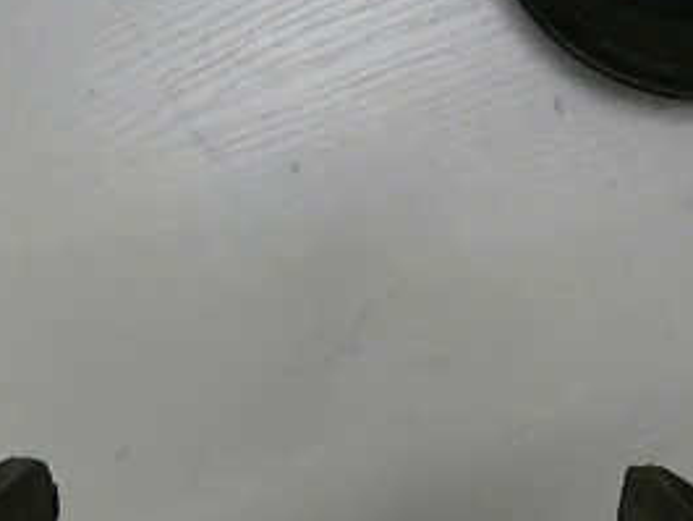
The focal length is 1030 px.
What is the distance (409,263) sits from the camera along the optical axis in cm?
35.1

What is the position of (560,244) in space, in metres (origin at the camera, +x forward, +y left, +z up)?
(0.348, -0.072, 0.005)

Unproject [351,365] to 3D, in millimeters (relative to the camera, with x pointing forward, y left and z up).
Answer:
(353, -2, -36)

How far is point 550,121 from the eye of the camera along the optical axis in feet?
1.139

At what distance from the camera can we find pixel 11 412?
360 mm

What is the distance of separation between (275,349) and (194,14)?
0.115m

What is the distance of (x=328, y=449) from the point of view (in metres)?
0.354

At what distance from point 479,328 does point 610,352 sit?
45mm

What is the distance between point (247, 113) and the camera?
35.2 centimetres

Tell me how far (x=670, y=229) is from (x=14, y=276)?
0.225 metres

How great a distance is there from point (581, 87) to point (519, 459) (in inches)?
5.00

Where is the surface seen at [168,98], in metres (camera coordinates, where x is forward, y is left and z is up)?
(0.353, 0.059, 0.054)

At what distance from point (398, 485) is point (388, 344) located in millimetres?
50

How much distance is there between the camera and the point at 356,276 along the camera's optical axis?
1.155 ft

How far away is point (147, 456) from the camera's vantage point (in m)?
0.358

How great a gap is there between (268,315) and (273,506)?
6.7 cm

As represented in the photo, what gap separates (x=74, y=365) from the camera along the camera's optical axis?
35.8 centimetres

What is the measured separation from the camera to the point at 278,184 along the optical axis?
352 mm
